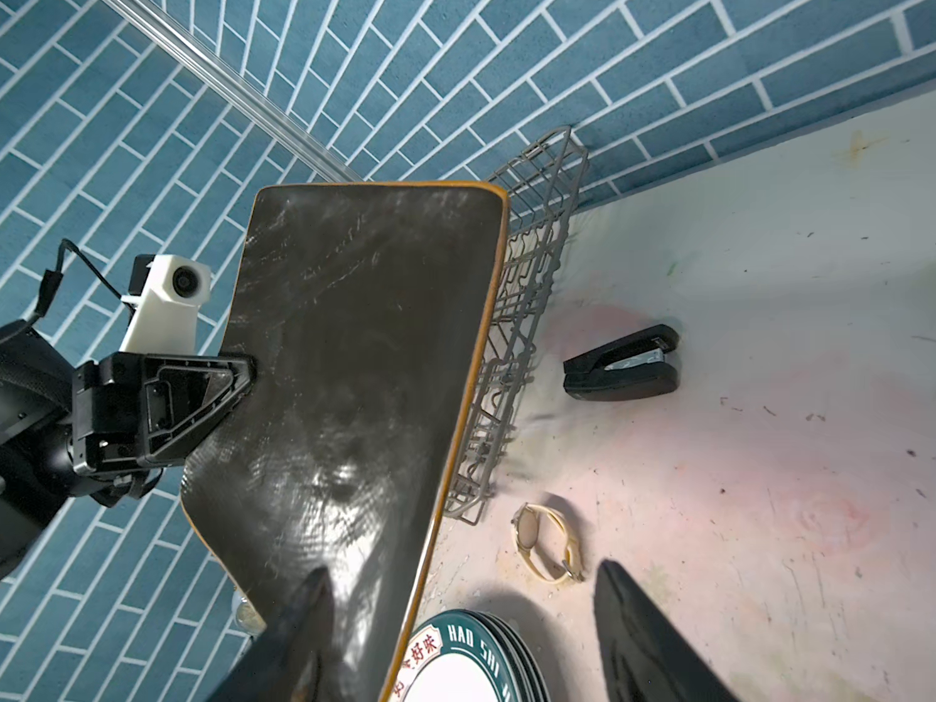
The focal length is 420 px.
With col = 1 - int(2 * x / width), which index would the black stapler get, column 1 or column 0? column 0
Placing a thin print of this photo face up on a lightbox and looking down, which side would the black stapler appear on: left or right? right
